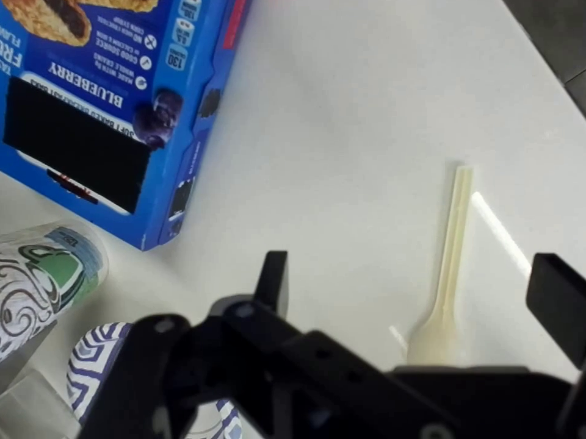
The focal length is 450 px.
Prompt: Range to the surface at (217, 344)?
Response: 11.2 centimetres

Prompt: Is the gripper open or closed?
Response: It is open.

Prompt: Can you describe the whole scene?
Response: A robot gripper with dark jaws is over a white surface where a pale plastic utensil lies. A blue box of blueberry breakfast bars is at the upper left, with a patterned cup, a clear container and a round item with a blue and white zigzag rim below it. A dark floor shows at the upper right corner.

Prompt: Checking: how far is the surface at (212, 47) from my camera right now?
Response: 24.5 centimetres

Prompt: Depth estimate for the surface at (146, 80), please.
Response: 25.0 centimetres

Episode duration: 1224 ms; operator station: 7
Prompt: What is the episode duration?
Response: The episode duration is 1224 ms.

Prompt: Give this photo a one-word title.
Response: Tabletop

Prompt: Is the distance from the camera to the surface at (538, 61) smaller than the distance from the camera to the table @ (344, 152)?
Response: yes

